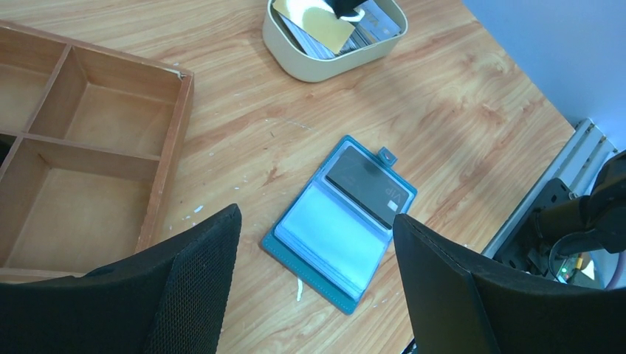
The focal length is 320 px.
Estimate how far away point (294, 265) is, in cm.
27.7
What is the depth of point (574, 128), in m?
0.59
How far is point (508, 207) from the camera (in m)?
0.41
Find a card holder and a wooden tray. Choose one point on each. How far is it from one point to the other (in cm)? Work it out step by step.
Card holder: pixel (327, 239), depth ≈ 29.0 cm
Wooden tray: pixel (97, 102), depth ≈ 27.3 cm
Offset in the image plane ≈ 23.3 cm
Depth offset = 29.0 − 27.3 = 1.7 cm
Total distance = √(offset in the image plane² + depth offset²) = √(23.3² + 1.7²) = 23.4 cm
